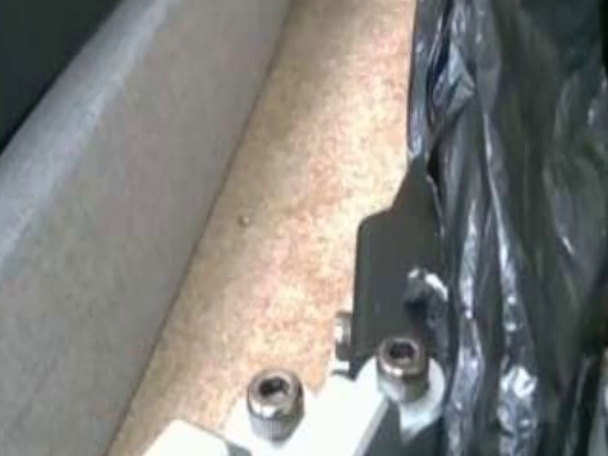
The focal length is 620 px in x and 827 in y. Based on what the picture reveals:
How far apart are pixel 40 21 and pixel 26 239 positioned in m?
0.104

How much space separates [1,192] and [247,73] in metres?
0.287

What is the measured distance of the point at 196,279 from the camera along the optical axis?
557 mm

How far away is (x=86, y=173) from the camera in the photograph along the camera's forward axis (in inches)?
16.94

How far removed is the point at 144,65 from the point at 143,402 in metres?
0.195

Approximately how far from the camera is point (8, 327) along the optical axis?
38.8 centimetres

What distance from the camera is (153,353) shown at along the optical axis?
20.64 inches

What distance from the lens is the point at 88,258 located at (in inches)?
17.30

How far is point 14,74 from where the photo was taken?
1.306ft

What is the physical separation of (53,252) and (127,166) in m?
0.078

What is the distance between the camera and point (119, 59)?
45.3cm

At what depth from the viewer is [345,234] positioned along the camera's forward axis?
0.541 m

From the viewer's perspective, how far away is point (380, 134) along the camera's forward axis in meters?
0.596

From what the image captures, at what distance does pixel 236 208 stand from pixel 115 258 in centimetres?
14.6

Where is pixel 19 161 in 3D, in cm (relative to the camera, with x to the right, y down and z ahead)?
(-17.5, -3.1, 40.4)

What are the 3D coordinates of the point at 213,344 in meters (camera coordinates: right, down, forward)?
(-0.070, 0.070, 0.512)

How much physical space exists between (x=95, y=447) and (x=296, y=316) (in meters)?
0.165

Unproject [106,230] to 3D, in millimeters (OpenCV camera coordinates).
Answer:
(-137, 1, 455)
